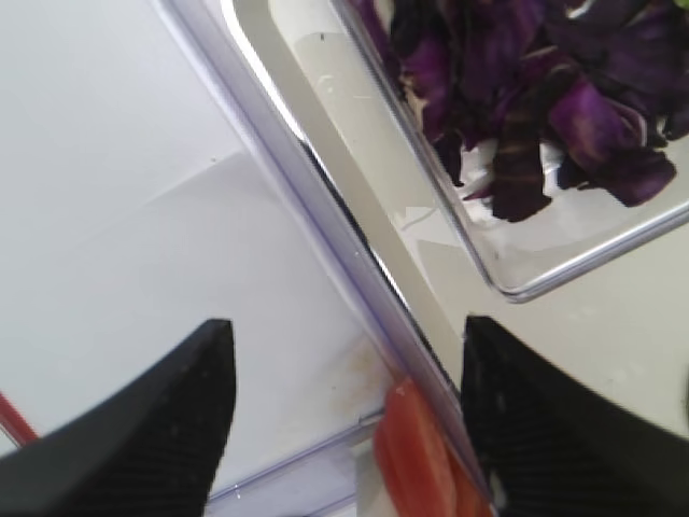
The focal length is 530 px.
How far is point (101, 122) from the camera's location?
19.5 cm

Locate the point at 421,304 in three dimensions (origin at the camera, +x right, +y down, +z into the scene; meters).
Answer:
(0.031, 0.029, 0.215)

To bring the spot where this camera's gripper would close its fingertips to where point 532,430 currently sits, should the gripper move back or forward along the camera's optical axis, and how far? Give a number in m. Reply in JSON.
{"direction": "back", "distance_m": 0.039}

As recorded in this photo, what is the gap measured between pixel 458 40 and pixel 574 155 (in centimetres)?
5.8

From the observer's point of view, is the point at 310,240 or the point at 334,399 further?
the point at 334,399

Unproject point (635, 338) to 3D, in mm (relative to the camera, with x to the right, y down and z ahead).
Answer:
(119, 43, 218)

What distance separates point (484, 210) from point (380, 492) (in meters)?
0.110

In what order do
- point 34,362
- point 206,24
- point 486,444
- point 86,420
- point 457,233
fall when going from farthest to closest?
point 34,362 > point 457,233 > point 206,24 > point 486,444 > point 86,420

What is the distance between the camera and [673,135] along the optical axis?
182mm

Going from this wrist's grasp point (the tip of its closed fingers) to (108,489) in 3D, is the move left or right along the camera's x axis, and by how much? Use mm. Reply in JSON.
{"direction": "left", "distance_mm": 28}

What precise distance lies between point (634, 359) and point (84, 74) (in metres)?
0.241

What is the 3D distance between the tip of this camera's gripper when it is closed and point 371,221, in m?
0.090

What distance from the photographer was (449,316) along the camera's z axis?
216mm

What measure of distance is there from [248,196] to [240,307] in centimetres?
4.8

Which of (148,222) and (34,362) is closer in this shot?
(148,222)

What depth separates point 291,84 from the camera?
0.189 m

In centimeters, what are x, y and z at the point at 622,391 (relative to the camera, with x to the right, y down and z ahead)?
(11.7, 6.7, 22.5)

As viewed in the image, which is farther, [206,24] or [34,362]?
[34,362]

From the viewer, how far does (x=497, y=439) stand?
9.8cm

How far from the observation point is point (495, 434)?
0.325ft

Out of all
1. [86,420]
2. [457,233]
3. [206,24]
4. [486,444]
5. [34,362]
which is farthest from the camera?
[34,362]

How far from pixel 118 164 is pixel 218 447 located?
13.0 cm

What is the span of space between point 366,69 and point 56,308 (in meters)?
0.158

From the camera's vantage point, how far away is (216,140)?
0.197 m

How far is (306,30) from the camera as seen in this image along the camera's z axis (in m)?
0.183

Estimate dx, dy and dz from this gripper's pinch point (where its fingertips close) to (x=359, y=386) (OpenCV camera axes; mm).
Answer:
(5, 38, 107)

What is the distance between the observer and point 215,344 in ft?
0.343
